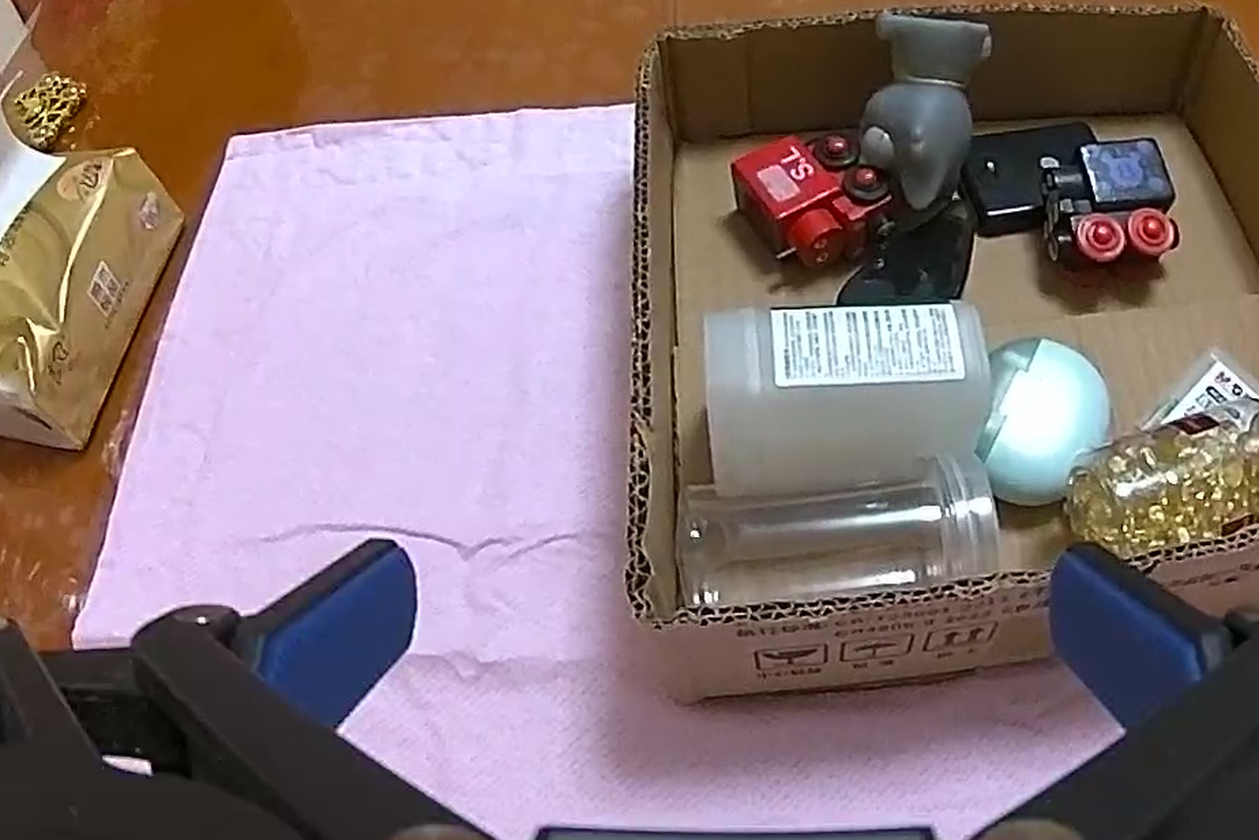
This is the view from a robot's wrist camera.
the white plastic container at (816, 394) estimated length (inches): 3.2
3D dist the white plastic container at (816, 394) to the grey figurine at (916, 130) (inches): 5.0
the white plastic container at (816, 394) span across (inches): 2.1
the grey figurine at (916, 130) depth (inches): 14.4
the white plastic container at (816, 394) observed depth (inches): 11.2
